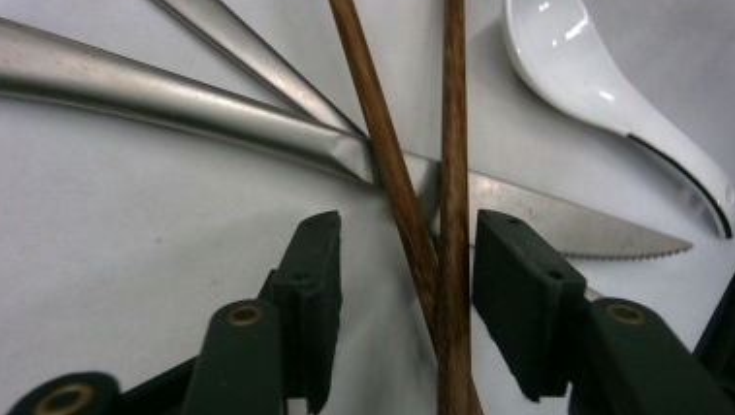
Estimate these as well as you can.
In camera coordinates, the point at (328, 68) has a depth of 0.13 m.
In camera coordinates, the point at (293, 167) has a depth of 0.12 m.
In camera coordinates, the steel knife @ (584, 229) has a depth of 0.13 m.
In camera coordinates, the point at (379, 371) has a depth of 0.11 m.
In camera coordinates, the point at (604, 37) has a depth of 0.17 m.
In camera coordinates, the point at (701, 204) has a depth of 0.16 m.
